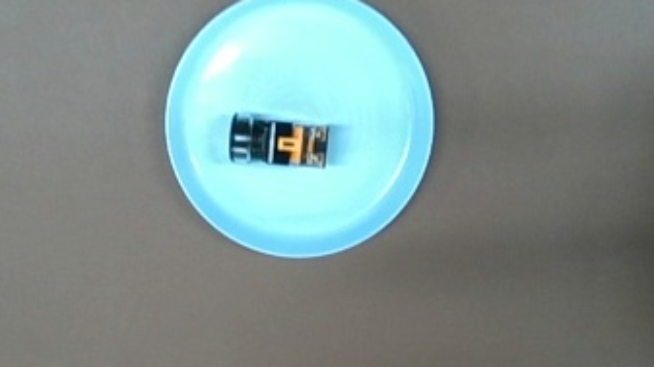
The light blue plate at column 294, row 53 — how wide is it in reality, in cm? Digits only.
18.5
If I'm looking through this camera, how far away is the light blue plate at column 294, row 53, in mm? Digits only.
521
